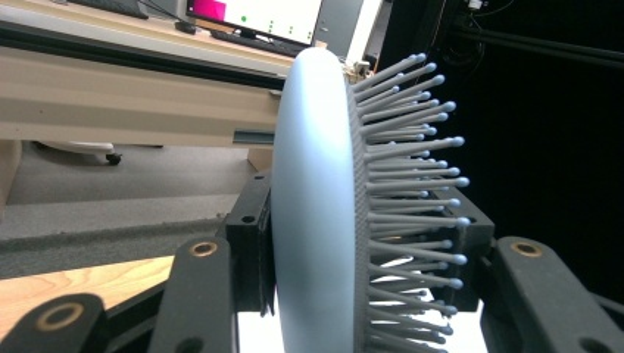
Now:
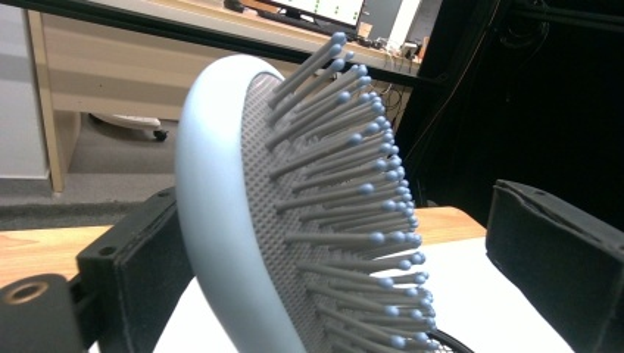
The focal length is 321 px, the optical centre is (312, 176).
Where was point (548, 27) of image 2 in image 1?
[483, 47]
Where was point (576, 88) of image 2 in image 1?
[511, 102]
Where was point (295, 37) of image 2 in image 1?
[253, 59]
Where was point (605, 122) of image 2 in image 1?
[537, 133]
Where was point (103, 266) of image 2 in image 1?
on the gripper
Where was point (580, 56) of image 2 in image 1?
[512, 73]
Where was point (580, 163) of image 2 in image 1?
[520, 171]
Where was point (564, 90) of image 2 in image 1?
[502, 104]
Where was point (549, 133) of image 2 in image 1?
[492, 143]
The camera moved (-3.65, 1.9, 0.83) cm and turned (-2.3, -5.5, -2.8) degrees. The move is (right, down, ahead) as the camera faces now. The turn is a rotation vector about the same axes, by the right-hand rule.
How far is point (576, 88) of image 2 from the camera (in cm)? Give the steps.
Match in image 1: (511, 102)
Lens distortion: small
Corrected for the turn = (511, 102) rotated by (2.3, 5.5, 2.8) degrees = (563, 94)
Shift in x = 563 - 576 = -13 px
Pixels from centre = 563 - 312 = 251 px
Depth = (focal length * move right - pixels from centre * move ahead) / shift = (321 * (-3.65) - 251 * 0.83) / (-13) = (-1171.65 - 208.33) / (-13) = -1379.98 / (-13) = 106.2 cm
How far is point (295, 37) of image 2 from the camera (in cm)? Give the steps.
Match in image 1: (253, 59)
Lens distortion: small
Corrected for the turn = (253, 59) rotated by (2.3, 5.5, 2.8) degrees = (290, 44)
Shift in y = 44 - 37 = 7 px, too small to triangulate
Depth ~ 117.7 cm
